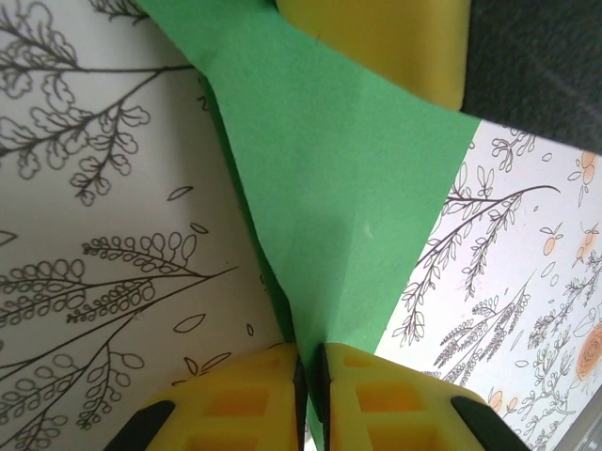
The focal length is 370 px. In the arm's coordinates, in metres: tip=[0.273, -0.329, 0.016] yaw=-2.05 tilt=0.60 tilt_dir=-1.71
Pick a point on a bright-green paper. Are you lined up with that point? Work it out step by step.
Bright-green paper: pixel (348, 162)
Going straight down, the gripper lands at: (311, 360)
Offset right in the picture ≈ 0.010 m
Offset up in the picture ≈ 0.050 m
Picture right, in the arm's axes = (cos(yaw), sin(yaw)) = (cos(-2.05), sin(-2.05)) = (-0.461, -0.887)
Picture up, in the arm's axes = (-sin(yaw), cos(yaw)) = (0.887, -0.461)
Move = offset right × picture right + offset up × picture up = 0.010 × (-0.461, -0.887) + 0.050 × (0.887, -0.461) = (0.040, -0.032) m
Target = tip + move = (0.273, -0.329) + (0.040, -0.032) = (0.313, -0.361) m
Length of the move = √(0.040² + (-0.032)²) = 0.051 m
Lined up (within 0.02 m)? 0.051 ≥ 0.02, so no
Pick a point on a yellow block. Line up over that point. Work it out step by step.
Yellow block: pixel (412, 41)
Going straight down, the gripper lands at: (311, 360)
Offset right in the picture ≈ -0.007 m (as if seen from straight overhead; perspective puts the point's pixel right of the landing spot)
Offset up in the picture ≈ 0.067 m
Picture right, in the arm's axes = (cos(yaw), sin(yaw)) = (cos(-2.05), sin(-2.05)) = (-0.461, -0.887)
Picture up, in the arm's axes = (-sin(yaw), cos(yaw)) = (0.887, -0.461)
Move = offset right × picture right + offset up × picture up = -0.007 × (-0.461, -0.887) + 0.067 × (0.887, -0.461) = (0.063, -0.025) m
Target = tip + move = (0.273, -0.329) + (0.063, -0.025) = (0.336, -0.354) m
Length of the move = √(0.063² + (-0.025)²) = 0.068 m
Lined up before the move (within 0.02 m)? 0.068 ≥ 0.02, so no
